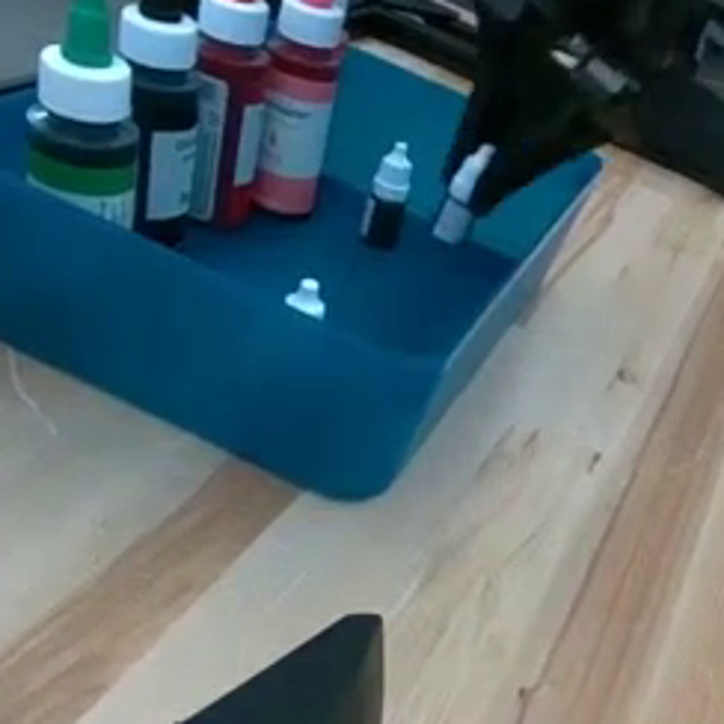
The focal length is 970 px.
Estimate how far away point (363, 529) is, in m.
0.326
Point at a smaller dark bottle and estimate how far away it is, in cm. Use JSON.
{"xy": [155, 25], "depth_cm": 34.5}
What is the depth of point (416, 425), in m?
0.307
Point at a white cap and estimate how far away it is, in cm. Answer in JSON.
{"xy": [81, 93], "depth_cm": 29.7}
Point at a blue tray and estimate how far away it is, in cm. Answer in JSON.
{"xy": [318, 396], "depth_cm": 30.1}
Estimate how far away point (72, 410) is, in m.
0.326
